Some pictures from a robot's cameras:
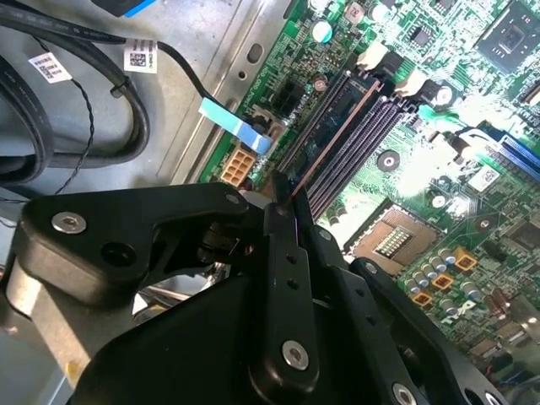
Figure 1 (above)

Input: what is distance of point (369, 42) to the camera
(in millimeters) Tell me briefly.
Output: About 144 mm.
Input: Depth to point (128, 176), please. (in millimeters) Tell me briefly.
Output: Roughly 193 mm.
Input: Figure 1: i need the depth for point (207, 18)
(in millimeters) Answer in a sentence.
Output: I'd say 153 mm.
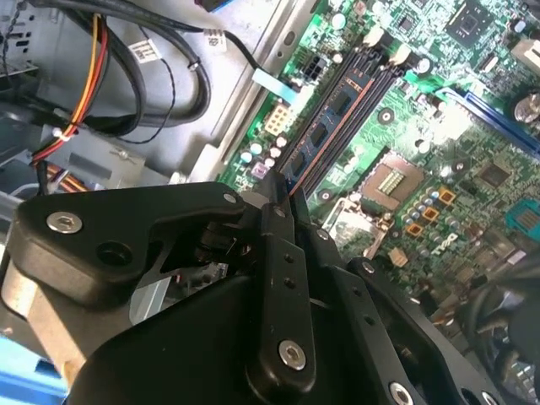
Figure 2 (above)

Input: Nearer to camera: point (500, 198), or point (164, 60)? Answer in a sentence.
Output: That's point (164, 60).
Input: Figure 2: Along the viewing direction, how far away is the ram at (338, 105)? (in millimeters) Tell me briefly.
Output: About 227 mm from the camera.
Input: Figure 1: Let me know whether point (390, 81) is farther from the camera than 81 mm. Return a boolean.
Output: true
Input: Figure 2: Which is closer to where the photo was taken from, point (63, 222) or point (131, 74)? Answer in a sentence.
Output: Point (63, 222) is nearer.
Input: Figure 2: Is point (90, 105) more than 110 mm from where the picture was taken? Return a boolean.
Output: true
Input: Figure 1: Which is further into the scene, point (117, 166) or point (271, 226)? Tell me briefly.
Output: Point (117, 166), I'd say.
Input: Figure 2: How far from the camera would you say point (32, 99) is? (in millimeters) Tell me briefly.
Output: About 205 mm.
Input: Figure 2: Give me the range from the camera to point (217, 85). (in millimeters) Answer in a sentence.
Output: I'd estimate 239 mm.
